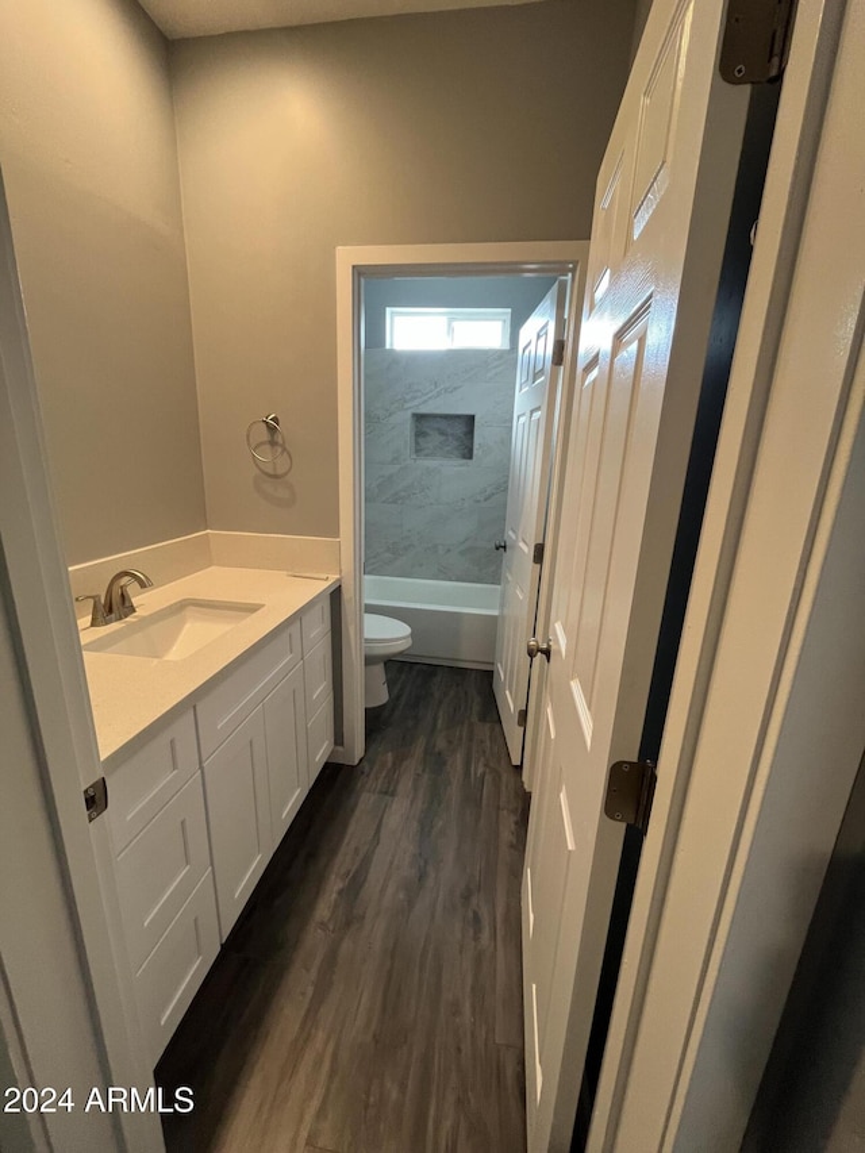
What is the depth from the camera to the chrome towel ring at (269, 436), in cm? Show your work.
Edge pixels: (259, 418), (272, 463)
Physical span across the view ~ 18.8 cm
Apparent span = sqrt((272 - 259)**2 + (463 - 418)**2) = 47 px
Focal length ~ 480 px
Distance = focal length * physical span / apparent span = 480 * 18.8 / 47 = 192.0 cm
